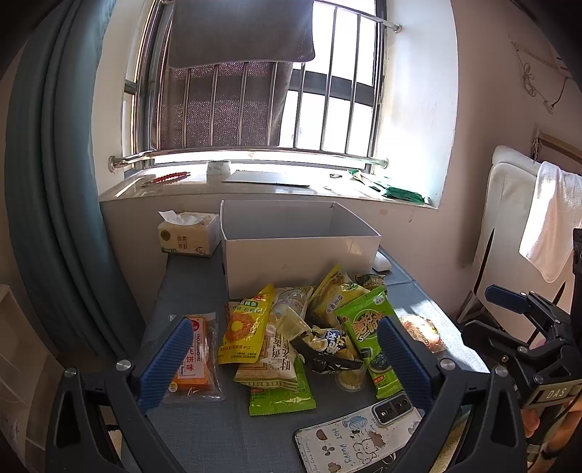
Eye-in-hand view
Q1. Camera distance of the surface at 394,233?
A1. about 72.4 centimeters

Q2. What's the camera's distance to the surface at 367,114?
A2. about 96.3 centimeters

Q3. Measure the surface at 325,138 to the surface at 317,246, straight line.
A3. about 78.8 centimeters

